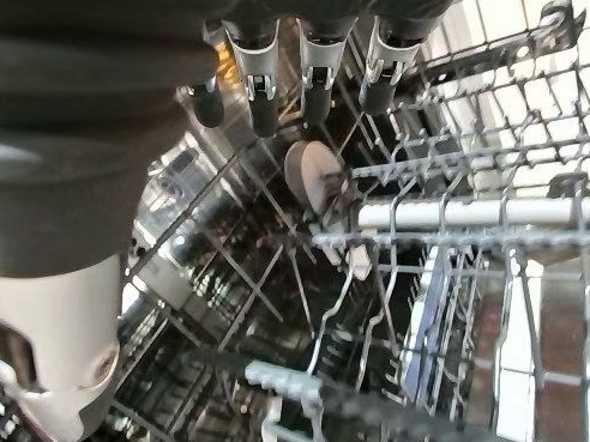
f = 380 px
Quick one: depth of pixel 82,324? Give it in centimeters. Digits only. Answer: 5.9
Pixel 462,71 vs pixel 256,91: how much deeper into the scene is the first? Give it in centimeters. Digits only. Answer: 32.7
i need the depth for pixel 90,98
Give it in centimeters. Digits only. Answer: 4.4
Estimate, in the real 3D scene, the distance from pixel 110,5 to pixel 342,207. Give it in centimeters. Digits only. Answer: 27.9
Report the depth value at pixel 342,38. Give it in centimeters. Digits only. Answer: 15.1
